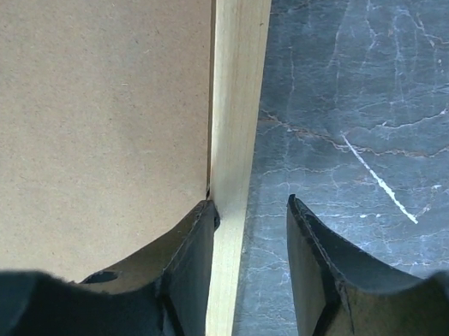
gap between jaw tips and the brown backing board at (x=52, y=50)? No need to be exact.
roughly 9 cm
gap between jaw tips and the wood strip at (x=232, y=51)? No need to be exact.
roughly 6 cm
